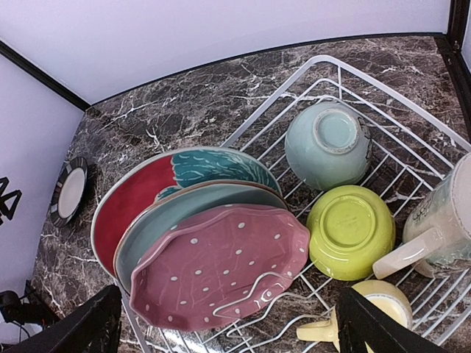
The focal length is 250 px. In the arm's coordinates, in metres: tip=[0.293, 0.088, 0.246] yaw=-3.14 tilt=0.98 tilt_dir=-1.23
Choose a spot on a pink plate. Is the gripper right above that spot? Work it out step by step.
Pink plate: pixel (204, 265)
Going straight down, the gripper lands at: (313, 292)
Offset right in the picture ≈ -0.078 m
Offset up in the picture ≈ 0.030 m
Picture right, in the arm's axes = (cos(yaw), sin(yaw)) = (cos(-3.14), sin(-3.14)) = (-1.000, -0.002)
Picture up, in the arm's axes = (-sin(yaw), cos(yaw)) = (0.002, -1.000)
Move = offset right × picture right + offset up × picture up = -0.078 × (-1.000, -0.002) + 0.030 × (0.002, -1.000) = (0.078, -0.030) m
New position = tip + move = (0.293, 0.088) + (0.078, -0.030) = (0.371, 0.058) m
Distance to move = √(0.078² + (-0.030)²) = 0.084 m
Lined up (within 0.02 m)? 0.084 ≥ 0.02, so no
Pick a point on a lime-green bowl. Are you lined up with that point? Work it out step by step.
Lime-green bowl: pixel (350, 222)
Going straight down, the gripper lands at: (313, 292)
Offset right in the picture ≈ 0.053 m
Offset up in the picture ≈ 0.067 m
Picture right, in the arm's axes = (cos(yaw), sin(yaw)) = (cos(-3.14), sin(-3.14)) = (-1.000, -0.002)
Picture up, in the arm's axes = (-sin(yaw), cos(yaw)) = (0.002, -1.000)
Move = offset right × picture right + offset up × picture up = 0.053 × (-1.000, -0.002) + 0.067 × (0.002, -1.000) = (-0.053, -0.067) m
New position = tip + move = (0.293, 0.088) + (-0.053, -0.067) = (0.240, 0.021) m
Distance to move = √((-0.053)² + (-0.067)²) = 0.085 m
Lined up (within 0.02 m)? 0.085 ≥ 0.02, so no
